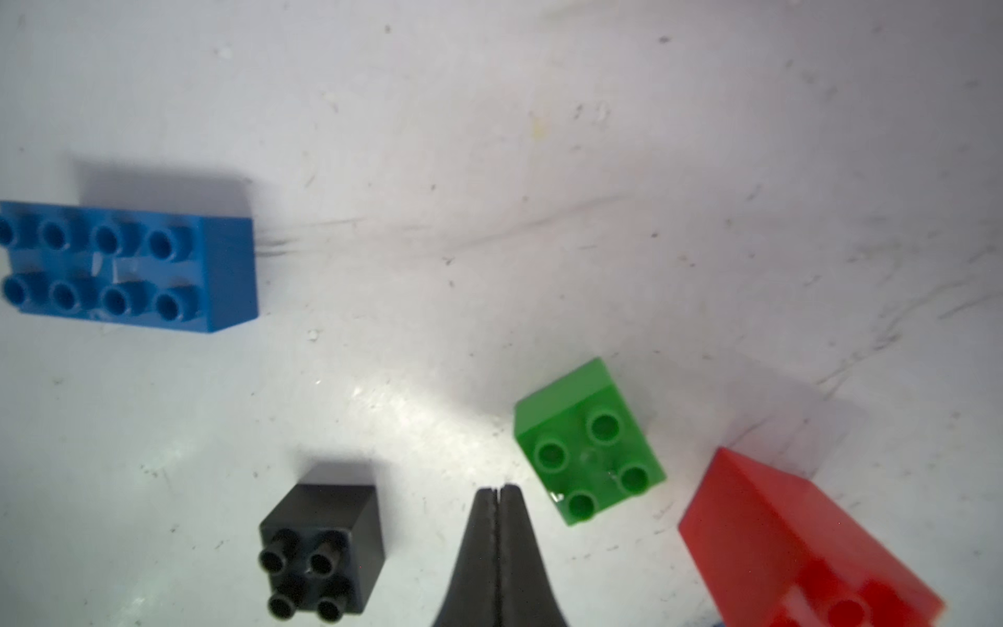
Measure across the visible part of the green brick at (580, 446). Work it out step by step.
True size: about 3.1 cm
Edge pixels: (535, 472), (633, 417)
Size in the image = sqrt((633 - 535)^2 + (472 - 417)^2) = 112 px
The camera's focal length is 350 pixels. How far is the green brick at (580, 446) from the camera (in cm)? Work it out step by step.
Distance = focal length * true size / size in the image = 350 * 3.1 / 112 = 9.7 cm
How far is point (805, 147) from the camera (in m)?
0.097
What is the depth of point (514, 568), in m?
0.067
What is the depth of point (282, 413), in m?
0.127
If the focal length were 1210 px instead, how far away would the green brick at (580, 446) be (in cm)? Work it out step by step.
Distance = focal length * true size / size in the image = 1210 * 3.1 / 112 = 33.5 cm
